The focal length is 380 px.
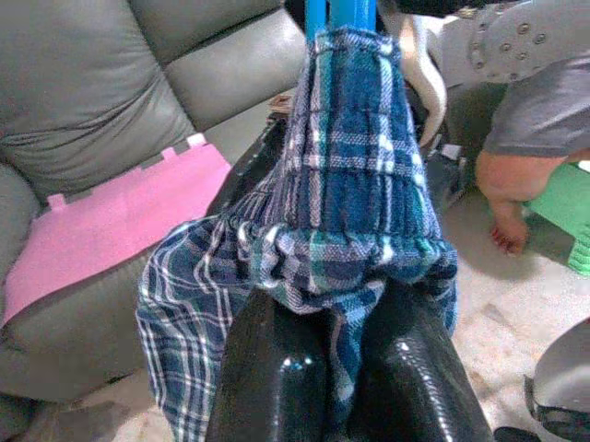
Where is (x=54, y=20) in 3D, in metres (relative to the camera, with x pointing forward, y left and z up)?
(0.933, 0.611, 0.500)

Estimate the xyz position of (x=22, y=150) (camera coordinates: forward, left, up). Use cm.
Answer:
(100.3, 74.5, 18.7)

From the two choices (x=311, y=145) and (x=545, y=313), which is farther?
(x=545, y=313)

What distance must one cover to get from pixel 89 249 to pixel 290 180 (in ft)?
2.983

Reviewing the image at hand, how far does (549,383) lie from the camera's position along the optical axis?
0.482 m

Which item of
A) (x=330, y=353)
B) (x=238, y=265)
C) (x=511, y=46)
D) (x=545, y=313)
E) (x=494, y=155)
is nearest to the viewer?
(x=330, y=353)

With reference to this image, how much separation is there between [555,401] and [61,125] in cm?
120.7

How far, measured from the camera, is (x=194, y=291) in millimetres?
122

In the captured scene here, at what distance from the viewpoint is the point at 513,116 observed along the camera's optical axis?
672 millimetres

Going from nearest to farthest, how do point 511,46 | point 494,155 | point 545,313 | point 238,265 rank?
point 238,265 < point 511,46 < point 494,155 < point 545,313

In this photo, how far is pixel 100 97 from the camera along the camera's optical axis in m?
1.026

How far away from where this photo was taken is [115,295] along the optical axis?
790mm

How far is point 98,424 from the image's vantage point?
3.268 feet

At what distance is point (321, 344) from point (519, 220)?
1.215 metres

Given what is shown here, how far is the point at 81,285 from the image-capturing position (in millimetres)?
776

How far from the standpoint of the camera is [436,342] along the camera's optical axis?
6.2 cm

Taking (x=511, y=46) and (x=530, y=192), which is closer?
(x=511, y=46)

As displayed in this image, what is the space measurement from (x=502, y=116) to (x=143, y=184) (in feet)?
2.788

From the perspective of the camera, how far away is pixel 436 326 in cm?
6.6

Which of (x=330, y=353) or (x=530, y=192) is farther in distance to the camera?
(x=530, y=192)

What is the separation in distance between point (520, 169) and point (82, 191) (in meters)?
1.094

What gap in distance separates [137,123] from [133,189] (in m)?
0.224

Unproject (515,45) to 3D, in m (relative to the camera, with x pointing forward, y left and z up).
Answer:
(0.212, -0.124, 0.100)
